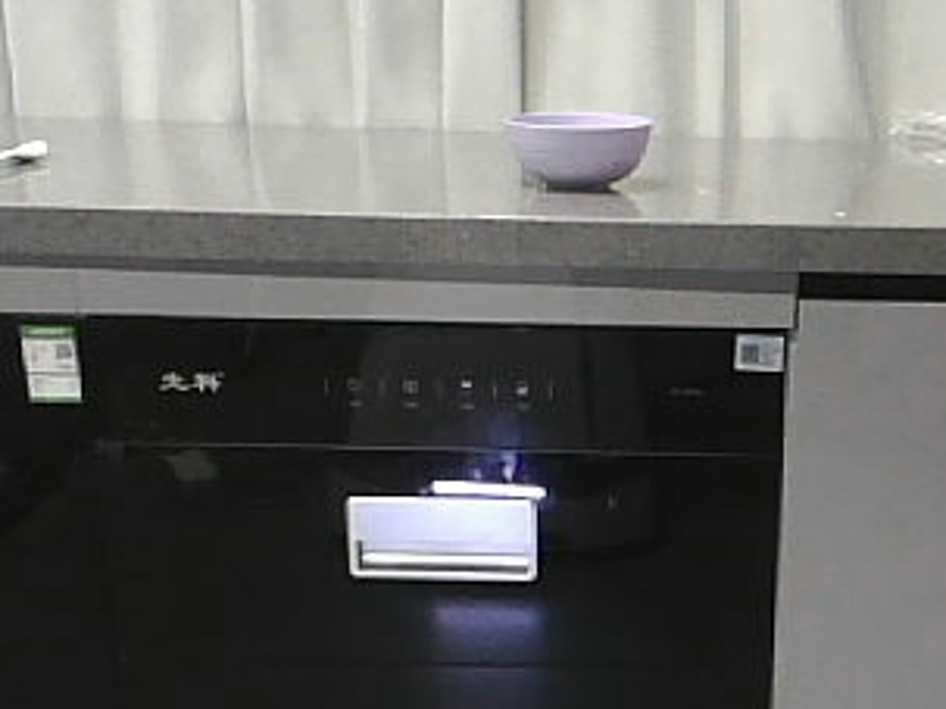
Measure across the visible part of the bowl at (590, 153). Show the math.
Real span ≈ 11.4 cm
Endpoints: (513, 153), (644, 153)
Apparent span = 644 - 513 = 131 px
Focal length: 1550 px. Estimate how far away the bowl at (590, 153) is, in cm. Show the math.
Distance from the camera = focal length · real span / apparent span = 1550 · 11.4 / 131 = 134.9 cm
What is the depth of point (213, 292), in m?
1.262
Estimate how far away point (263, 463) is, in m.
1.316
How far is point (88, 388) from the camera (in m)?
1.292
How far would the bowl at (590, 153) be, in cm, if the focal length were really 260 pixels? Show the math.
Distance from the camera = focal length · real span / apparent span = 260 · 11.4 / 131 = 22.6 cm
